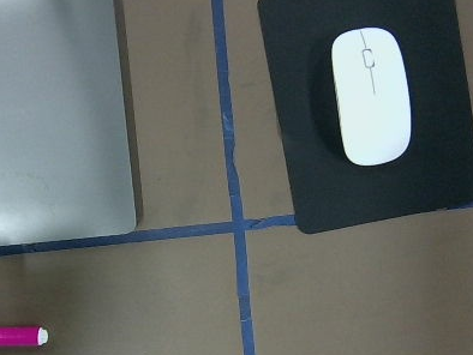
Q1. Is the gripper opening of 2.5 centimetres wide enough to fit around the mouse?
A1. no

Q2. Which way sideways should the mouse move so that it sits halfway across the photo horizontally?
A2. left

